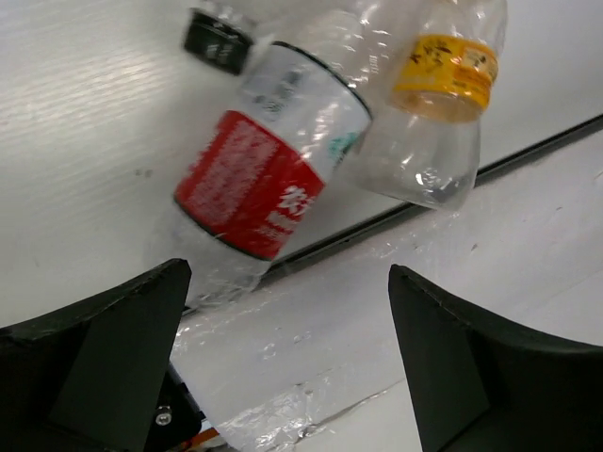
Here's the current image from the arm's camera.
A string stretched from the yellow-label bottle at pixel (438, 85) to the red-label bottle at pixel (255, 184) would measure 10.7 cm.
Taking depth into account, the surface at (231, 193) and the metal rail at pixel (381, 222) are 13.0 cm apart.
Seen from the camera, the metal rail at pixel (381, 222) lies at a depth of 25.9 cm.
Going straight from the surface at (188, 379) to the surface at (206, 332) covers 3.8 cm.
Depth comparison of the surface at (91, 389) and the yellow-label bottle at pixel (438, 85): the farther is the yellow-label bottle at pixel (438, 85).
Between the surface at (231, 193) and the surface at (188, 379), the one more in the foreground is the surface at (231, 193).
